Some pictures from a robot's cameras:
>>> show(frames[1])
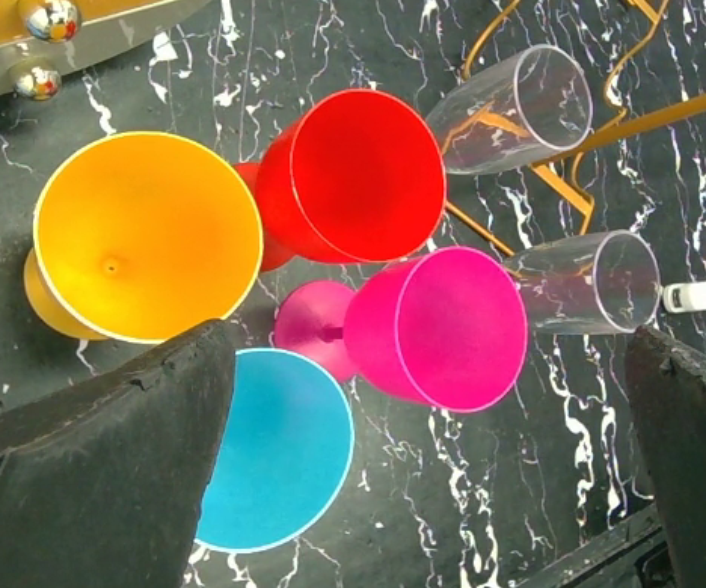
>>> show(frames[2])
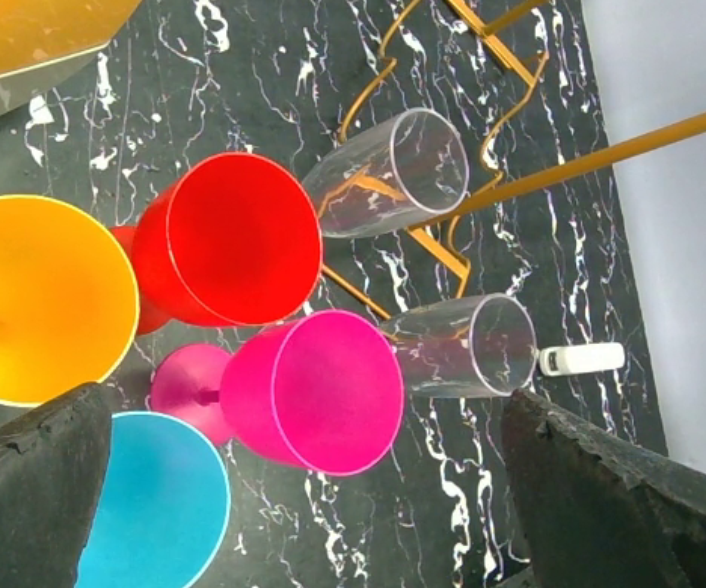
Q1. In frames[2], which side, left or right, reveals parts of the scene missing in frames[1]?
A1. right

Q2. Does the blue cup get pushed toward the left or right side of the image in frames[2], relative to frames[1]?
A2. left

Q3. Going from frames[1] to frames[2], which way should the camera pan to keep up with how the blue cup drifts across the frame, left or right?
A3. left

